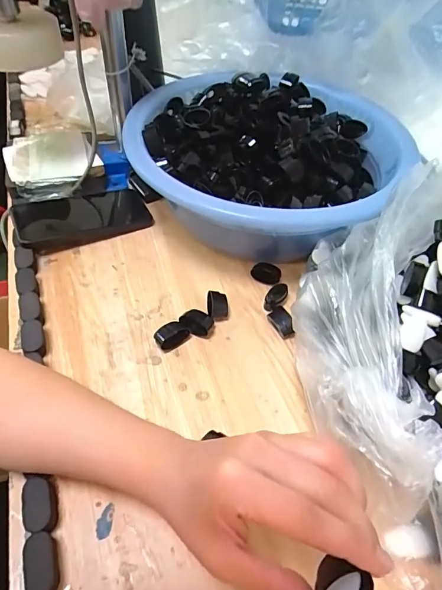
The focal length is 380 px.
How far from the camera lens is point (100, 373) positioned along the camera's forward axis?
1.210ft

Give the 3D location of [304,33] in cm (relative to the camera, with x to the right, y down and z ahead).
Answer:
(13.3, -42.0, 61.5)

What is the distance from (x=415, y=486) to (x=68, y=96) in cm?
76.6

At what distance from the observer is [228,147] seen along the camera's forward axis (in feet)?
1.750

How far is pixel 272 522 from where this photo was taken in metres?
0.179

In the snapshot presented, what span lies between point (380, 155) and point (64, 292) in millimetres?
444

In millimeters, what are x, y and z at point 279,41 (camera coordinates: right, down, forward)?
(93, -406, 614)

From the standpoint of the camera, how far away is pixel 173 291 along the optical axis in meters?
0.439

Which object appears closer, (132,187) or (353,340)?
(353,340)

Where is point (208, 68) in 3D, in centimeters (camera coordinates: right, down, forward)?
(-2.0, -36.3, 61.5)

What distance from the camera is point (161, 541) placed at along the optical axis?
279mm

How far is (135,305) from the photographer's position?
1.394 feet

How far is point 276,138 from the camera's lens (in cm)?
54.1

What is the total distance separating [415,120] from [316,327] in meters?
0.418

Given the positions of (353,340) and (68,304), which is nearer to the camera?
(353,340)

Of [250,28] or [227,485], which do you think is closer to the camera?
[227,485]

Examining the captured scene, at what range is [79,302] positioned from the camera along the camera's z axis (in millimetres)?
424

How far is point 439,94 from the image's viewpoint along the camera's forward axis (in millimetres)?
526

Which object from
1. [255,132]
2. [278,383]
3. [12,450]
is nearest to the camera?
[12,450]

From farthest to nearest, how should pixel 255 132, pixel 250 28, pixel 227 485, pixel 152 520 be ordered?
pixel 250 28 → pixel 255 132 → pixel 152 520 → pixel 227 485

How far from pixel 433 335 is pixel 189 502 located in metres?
0.259

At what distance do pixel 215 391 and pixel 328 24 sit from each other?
56.9 cm

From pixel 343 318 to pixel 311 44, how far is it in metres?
0.520
